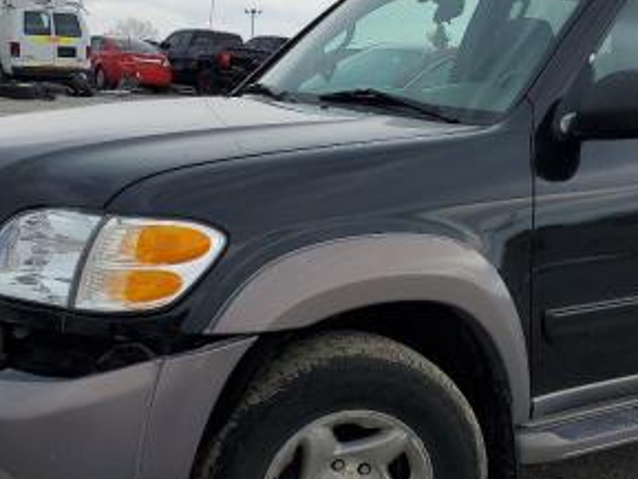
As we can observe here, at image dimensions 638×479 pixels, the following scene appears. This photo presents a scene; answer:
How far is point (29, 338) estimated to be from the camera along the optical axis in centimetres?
278

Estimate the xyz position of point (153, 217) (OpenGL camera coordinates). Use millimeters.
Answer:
(-368, 49, -2746)

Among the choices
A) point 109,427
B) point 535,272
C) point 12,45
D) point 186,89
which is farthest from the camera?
point 186,89

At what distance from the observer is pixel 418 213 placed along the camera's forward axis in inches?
119

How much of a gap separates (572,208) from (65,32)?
23.7 metres

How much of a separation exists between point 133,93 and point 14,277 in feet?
88.4

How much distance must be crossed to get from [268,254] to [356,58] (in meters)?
1.40

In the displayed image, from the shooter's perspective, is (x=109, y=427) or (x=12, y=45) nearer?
(x=109, y=427)

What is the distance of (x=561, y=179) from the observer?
326cm

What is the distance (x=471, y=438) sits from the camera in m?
3.06

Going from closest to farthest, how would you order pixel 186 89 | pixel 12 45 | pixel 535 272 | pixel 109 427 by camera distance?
1. pixel 109 427
2. pixel 535 272
3. pixel 12 45
4. pixel 186 89

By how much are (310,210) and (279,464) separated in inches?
24.1

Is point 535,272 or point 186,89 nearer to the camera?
point 535,272

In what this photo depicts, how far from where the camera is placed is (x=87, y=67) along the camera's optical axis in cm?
2587

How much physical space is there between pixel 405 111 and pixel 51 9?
23478 mm

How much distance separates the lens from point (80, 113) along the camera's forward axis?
146 inches

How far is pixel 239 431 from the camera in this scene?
9.23 feet

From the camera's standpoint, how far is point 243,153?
297 cm

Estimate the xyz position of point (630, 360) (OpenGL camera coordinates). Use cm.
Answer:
(92, -36, -347)

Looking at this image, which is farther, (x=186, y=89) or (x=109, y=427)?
(x=186, y=89)

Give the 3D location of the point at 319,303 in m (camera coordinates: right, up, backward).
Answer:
(0.00, -0.15, -2.86)

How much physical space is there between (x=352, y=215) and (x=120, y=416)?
0.72 metres

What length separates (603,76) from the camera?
338 cm
